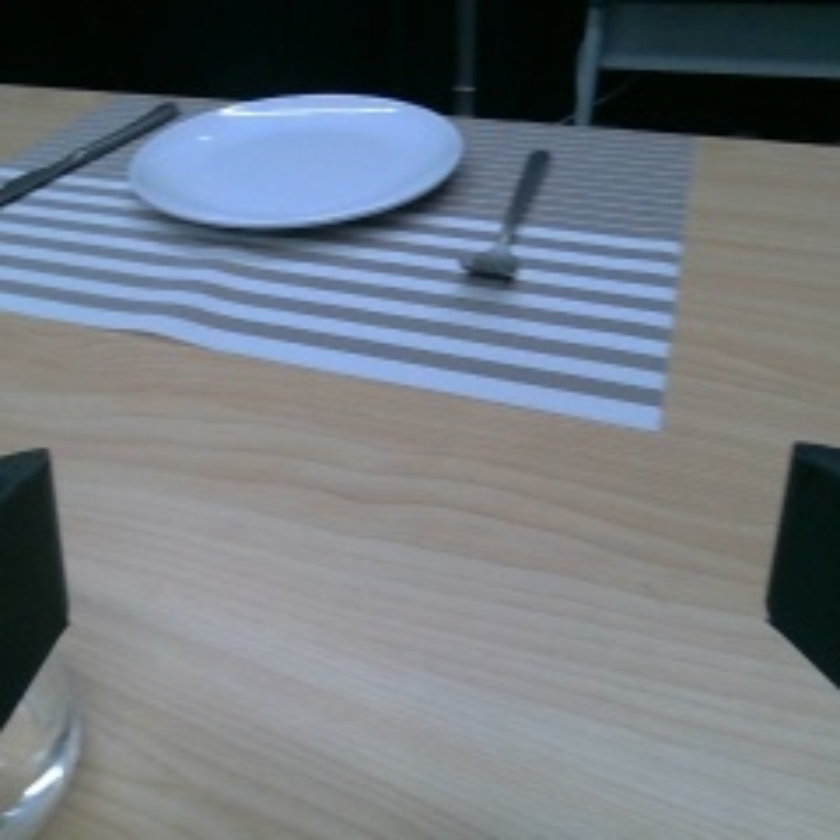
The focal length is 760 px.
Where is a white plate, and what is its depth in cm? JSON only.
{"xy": [292, 162], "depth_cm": 48.3}
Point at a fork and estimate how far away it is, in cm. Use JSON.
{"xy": [491, 264], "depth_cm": 36.9}
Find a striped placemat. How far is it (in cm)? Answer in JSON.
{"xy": [348, 299], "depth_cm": 36.5}
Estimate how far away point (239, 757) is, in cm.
19.8
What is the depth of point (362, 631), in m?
0.22
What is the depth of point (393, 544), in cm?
24.9
